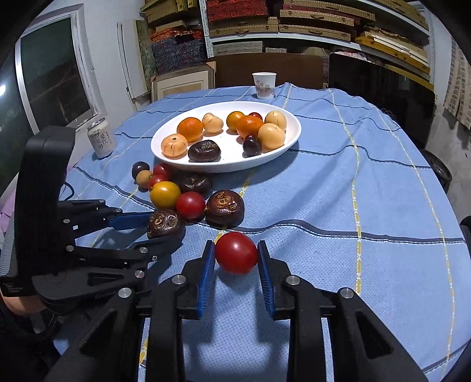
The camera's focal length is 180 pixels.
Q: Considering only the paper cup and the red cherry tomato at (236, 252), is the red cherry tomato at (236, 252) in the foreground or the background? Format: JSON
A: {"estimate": "the foreground"}
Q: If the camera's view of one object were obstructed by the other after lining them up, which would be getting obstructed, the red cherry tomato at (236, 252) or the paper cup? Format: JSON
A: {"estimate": "the paper cup"}
